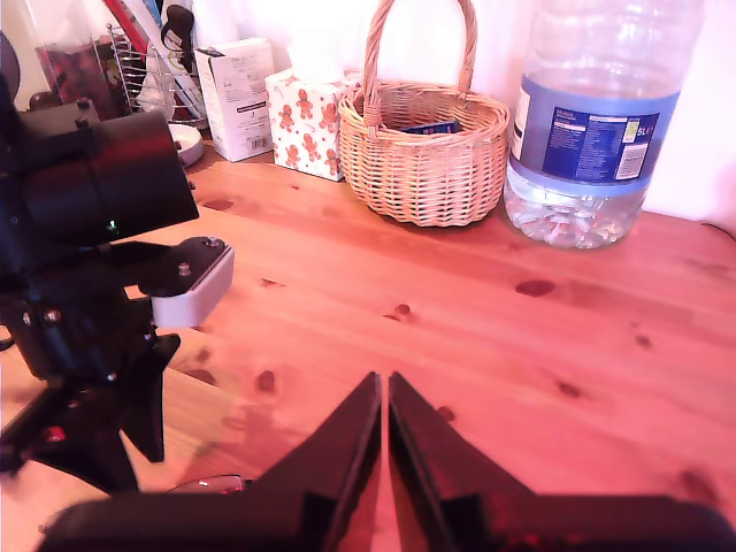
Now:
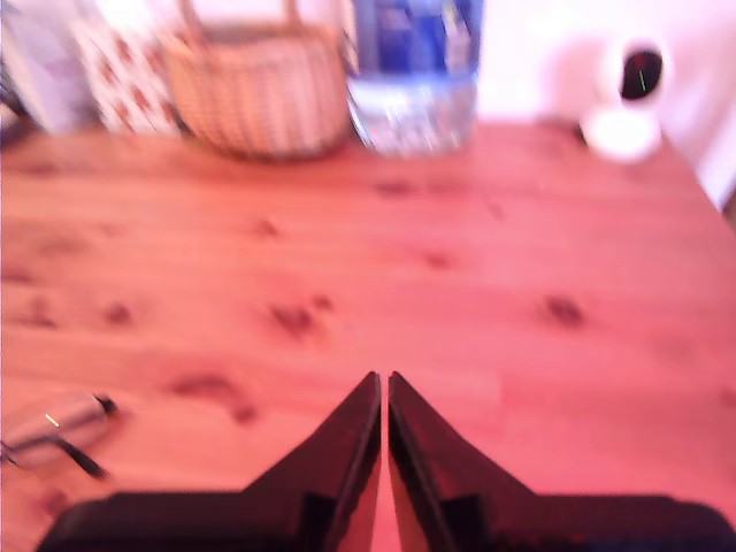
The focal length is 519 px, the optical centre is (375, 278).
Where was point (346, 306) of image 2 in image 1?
[468, 424]
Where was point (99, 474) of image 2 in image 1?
out of view
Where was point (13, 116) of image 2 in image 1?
[200, 141]
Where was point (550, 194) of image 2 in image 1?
[705, 331]
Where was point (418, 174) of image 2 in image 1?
[562, 273]
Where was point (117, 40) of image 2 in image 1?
[301, 96]
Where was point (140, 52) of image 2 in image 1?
[320, 108]
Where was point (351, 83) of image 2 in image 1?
[510, 169]
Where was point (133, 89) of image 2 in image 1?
[307, 138]
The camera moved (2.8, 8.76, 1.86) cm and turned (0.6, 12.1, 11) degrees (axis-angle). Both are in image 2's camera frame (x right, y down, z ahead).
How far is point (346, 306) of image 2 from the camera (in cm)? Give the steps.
Match in image 1: (468, 424)
Lens distortion: small
Corrected for the turn = (468, 424) rotated by (-0.6, -12.1, -11) degrees = (384, 417)
Shift in y = 417 - 306 = 111 px
Pixels from centre = 417 - 278 = 139 px
Depth = (focal length * move down - pixels from centre * move ahead) / shift = (519 * 8.76 - 139 * 1.86) / 111 = (4546.44 - 258.54) / 111 = 4287.9 / 111 = 38.6 cm
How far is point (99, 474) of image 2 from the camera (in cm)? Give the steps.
Match in image 1: out of view, so can't triangulate
Estimated depth ≈ 27.9 cm
